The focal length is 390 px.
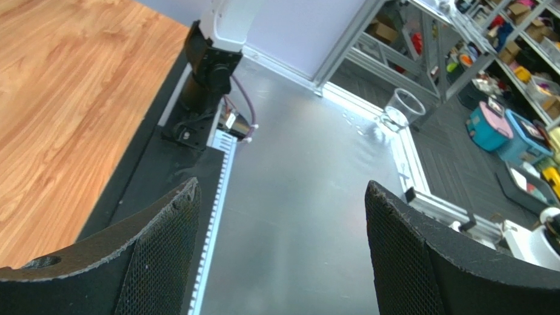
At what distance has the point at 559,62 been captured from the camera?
401.8 cm

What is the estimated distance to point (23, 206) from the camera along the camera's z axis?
0.433 m

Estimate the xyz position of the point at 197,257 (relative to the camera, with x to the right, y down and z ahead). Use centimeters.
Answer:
(-10.2, 12.3, 49.5)

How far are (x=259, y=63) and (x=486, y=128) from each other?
3307mm

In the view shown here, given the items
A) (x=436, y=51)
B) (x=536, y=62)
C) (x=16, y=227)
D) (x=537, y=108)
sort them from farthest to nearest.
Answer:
1. (x=536, y=62)
2. (x=537, y=108)
3. (x=436, y=51)
4. (x=16, y=227)

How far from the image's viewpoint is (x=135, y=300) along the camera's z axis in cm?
8.6

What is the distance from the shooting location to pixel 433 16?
2607 millimetres

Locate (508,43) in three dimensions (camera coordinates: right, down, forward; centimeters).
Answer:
(269.2, -134.0, 450.8)

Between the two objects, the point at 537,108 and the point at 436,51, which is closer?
the point at 436,51

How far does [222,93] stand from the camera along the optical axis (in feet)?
2.025

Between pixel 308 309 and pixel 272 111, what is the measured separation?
1.320 ft

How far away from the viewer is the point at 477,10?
333.7 centimetres

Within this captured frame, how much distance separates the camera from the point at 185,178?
56.5cm

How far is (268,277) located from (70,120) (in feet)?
1.127

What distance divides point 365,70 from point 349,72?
0.251m

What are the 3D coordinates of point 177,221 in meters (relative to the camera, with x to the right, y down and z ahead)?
(-0.030, 0.019, 0.116)

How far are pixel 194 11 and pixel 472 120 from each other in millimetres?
3557

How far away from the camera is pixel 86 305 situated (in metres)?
0.065

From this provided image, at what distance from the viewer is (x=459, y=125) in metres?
3.720

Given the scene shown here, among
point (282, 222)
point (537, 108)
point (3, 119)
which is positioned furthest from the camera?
point (537, 108)

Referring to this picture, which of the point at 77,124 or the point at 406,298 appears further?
the point at 77,124

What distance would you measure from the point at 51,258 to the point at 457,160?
3430 millimetres

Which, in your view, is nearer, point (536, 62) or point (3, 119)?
point (3, 119)
